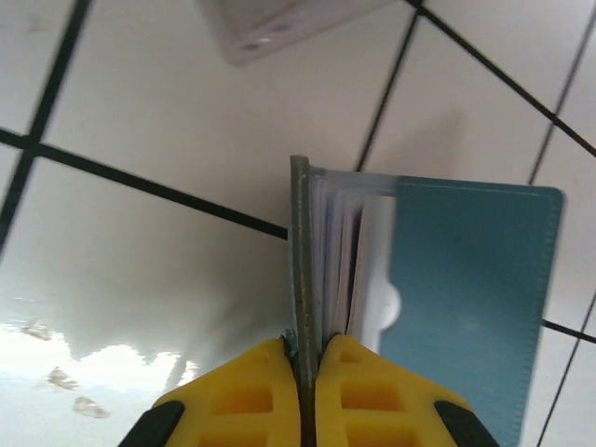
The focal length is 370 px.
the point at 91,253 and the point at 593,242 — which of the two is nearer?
the point at 91,253

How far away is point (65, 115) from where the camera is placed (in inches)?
3.95

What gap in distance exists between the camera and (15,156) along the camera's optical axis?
0.10 m

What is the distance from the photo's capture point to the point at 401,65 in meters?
0.14

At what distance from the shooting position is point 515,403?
144mm

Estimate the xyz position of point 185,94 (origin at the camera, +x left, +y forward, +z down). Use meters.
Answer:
(0.034, 0.112, -0.041)

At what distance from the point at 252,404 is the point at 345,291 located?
58 millimetres

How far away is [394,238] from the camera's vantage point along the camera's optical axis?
0.14 m

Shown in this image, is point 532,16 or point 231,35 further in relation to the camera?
point 532,16

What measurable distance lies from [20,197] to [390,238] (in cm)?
11.6

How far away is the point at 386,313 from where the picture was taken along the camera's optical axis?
0.455ft

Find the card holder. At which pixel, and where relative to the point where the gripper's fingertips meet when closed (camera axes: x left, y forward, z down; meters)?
(466, 279), offset (-0.061, 0.044, -0.015)

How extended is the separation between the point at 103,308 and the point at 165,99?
67 mm

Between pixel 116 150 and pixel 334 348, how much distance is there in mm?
83

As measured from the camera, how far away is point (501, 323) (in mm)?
139

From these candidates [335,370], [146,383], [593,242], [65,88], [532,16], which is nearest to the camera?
[335,370]

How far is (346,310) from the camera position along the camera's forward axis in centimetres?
12.2

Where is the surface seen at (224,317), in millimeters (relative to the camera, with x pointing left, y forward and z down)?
(26, 130, 32)
